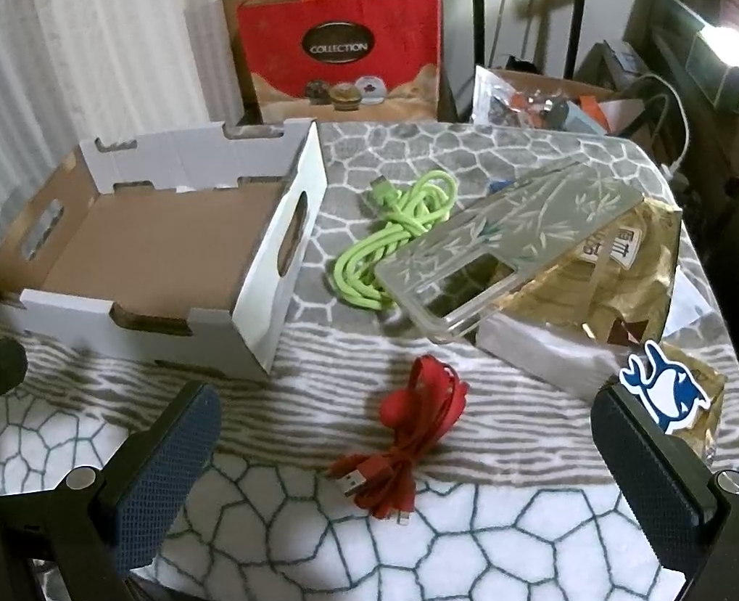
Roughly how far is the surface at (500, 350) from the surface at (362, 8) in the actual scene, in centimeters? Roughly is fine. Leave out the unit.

57

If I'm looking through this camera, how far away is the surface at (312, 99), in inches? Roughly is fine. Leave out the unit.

28

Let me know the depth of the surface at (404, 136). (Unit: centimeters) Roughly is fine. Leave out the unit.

38

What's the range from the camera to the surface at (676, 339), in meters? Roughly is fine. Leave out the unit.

0.23

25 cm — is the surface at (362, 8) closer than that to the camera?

No

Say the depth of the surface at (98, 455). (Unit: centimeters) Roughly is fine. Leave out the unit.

22

